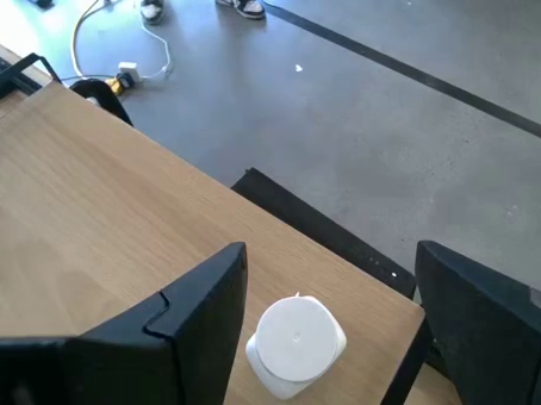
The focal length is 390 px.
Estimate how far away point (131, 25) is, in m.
1.814
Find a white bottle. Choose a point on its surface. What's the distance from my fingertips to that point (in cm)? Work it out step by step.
Where the fingertips would meet: pixel (338, 257), depth ≈ 10.9 cm
White bottle: pixel (297, 343), depth ≈ 18.0 cm
Ahead = object depth - fingertip depth = 18.0 - 10.9 = 7.1 cm
Right of the fingertips ≈ -1.3 cm
Down from the fingertips ≈ 5.3 cm
Total distance = sqrt(ahead^2 + right^2 + down^2) = sqrt(7.1^2 + (-1.3)^2 + 5.3^2) = 9.0 cm
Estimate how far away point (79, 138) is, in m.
0.337
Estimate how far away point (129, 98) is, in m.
1.588
